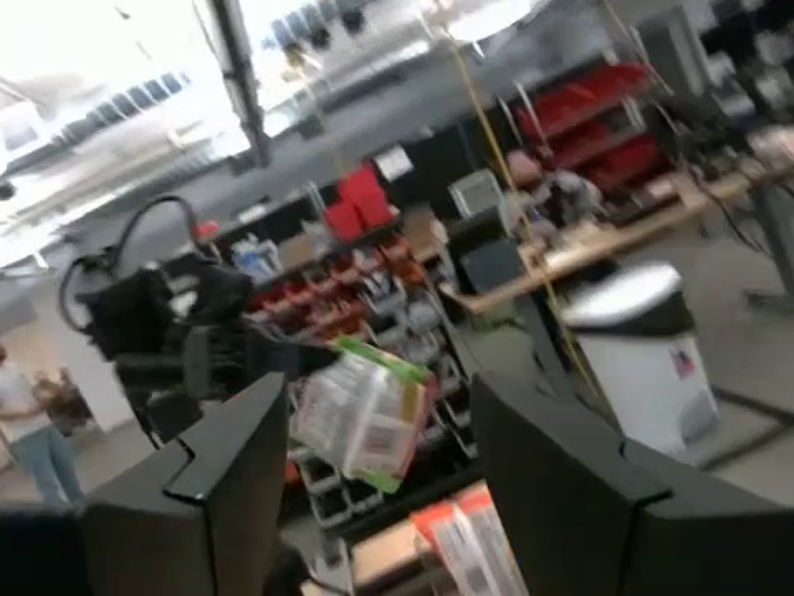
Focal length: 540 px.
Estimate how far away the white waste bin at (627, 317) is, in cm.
194.5
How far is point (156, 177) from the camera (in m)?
4.803
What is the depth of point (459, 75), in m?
4.699
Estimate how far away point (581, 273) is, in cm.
228.9
